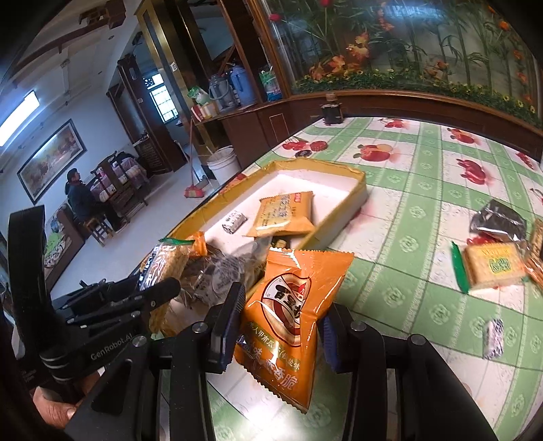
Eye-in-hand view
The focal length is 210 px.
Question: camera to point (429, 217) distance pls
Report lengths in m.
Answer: Maybe 0.215 m.

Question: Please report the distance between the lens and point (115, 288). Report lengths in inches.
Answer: 6.1 in, roughly.

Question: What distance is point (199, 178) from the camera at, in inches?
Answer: It's roughly 98.3 in from the lens.

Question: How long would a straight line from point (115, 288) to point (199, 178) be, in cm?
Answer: It comes to 260.6 cm.

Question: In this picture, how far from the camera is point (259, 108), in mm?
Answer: Maybe 1283 mm.

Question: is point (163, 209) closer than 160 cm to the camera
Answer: No.

